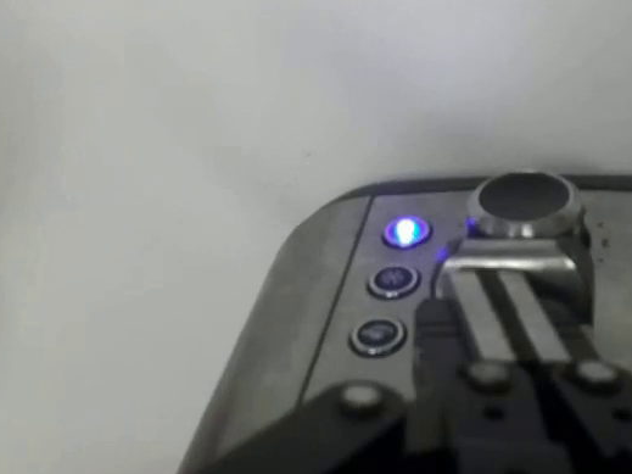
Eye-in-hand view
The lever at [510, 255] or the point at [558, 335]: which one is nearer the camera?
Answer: The point at [558, 335]
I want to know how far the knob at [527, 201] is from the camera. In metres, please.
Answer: 0.192 metres
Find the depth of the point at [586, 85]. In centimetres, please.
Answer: 22.4 centimetres
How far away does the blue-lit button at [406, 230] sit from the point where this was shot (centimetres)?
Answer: 22.6 centimetres
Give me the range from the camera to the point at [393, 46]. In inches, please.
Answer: 9.2 inches
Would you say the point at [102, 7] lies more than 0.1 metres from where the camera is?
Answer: Yes
